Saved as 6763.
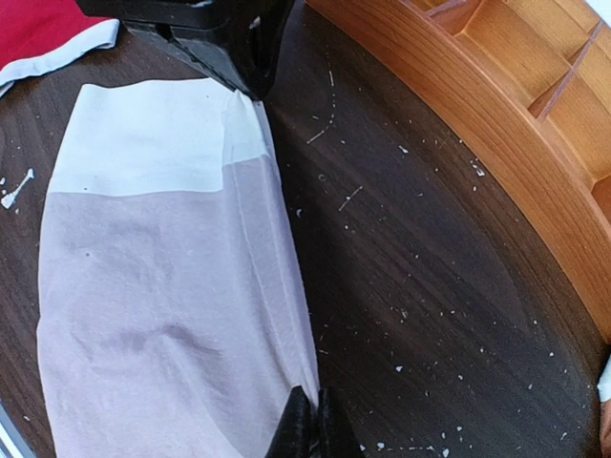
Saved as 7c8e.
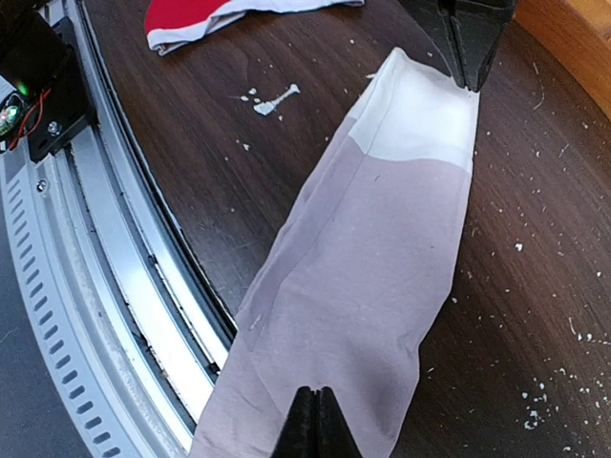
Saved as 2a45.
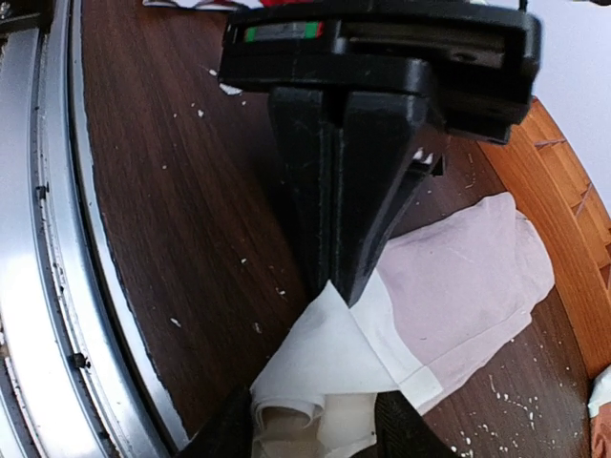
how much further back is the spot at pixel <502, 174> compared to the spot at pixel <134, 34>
12.1 cm
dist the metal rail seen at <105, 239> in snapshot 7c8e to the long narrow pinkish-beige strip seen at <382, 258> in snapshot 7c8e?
16.9 cm
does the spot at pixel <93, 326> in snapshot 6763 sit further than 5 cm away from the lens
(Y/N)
Y
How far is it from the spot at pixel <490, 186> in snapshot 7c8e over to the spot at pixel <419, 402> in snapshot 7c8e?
13.0 cm
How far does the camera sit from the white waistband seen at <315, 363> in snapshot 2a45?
9.5 cm
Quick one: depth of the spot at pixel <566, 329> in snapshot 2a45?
23.6 cm
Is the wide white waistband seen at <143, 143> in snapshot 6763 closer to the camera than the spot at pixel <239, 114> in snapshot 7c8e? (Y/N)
Y
